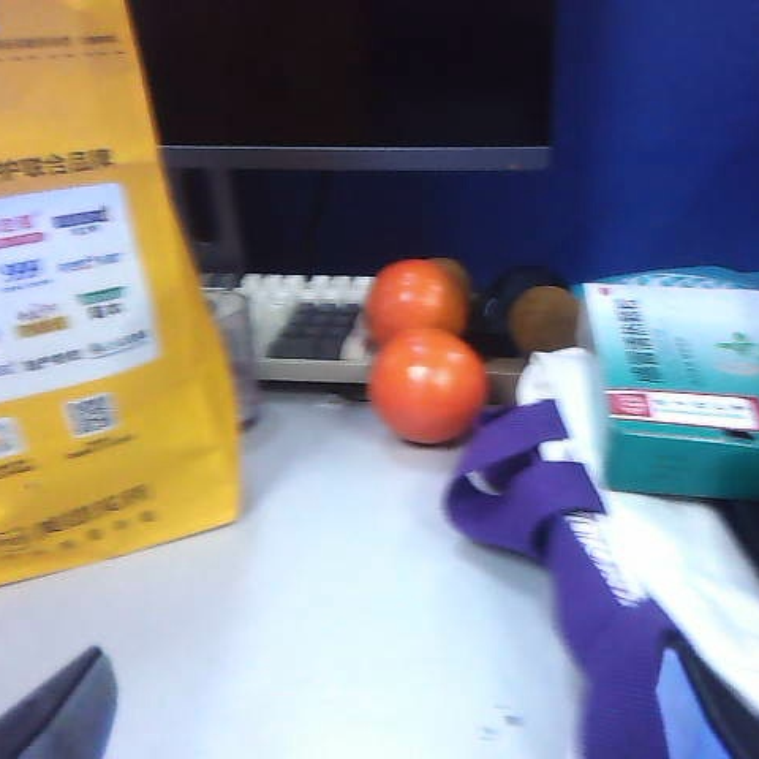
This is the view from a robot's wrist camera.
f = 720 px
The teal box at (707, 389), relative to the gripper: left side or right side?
right
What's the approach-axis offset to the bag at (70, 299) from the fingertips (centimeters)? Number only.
22.2
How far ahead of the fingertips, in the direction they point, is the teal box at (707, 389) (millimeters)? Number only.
229
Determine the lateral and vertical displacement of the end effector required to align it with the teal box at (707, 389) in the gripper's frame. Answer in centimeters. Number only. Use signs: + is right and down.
(12.3, 10.2)
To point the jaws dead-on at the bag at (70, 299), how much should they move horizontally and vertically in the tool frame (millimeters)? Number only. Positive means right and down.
(-165, 55)
